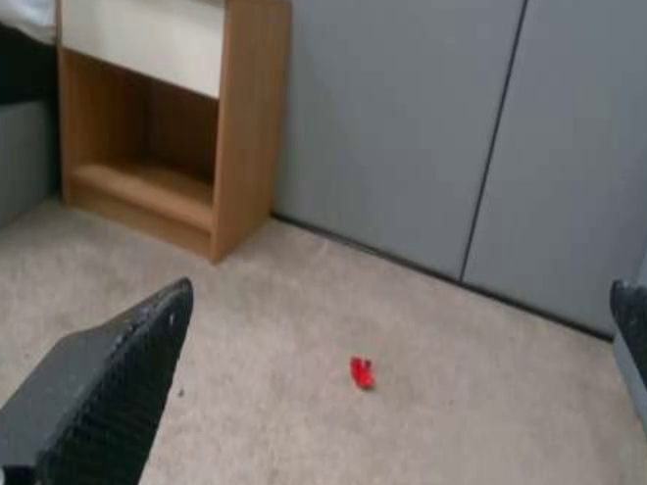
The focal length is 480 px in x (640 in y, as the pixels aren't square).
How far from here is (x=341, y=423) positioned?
791 mm

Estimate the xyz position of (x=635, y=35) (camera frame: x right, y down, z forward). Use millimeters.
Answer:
(731, -364, 1071)

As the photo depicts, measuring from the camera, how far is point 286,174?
1428 millimetres

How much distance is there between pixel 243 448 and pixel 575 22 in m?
1.032

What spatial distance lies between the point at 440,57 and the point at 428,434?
2.424 feet

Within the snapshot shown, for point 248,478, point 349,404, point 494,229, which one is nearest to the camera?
point 248,478

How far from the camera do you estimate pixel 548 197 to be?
47.89 inches

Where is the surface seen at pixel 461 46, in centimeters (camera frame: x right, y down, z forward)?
(34.9, -37.1, 119.7)

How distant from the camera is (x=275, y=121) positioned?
4.443 ft

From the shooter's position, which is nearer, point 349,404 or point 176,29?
point 349,404

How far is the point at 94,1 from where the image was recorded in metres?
1.081

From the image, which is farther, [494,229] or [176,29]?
[494,229]

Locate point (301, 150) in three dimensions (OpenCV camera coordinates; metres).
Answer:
(-0.060, -0.197, 1.394)

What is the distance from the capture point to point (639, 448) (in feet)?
2.964

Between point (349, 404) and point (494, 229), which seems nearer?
point (349, 404)

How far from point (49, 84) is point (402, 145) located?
2.782ft

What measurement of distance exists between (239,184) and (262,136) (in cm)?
13.2

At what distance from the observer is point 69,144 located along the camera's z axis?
1.179m

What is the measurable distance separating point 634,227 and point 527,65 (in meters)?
0.423

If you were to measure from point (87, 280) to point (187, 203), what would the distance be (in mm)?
296

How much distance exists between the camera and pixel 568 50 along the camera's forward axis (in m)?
1.124

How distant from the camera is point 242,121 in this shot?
1146 millimetres

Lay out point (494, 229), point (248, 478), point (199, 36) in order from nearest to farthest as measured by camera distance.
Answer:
1. point (248, 478)
2. point (199, 36)
3. point (494, 229)
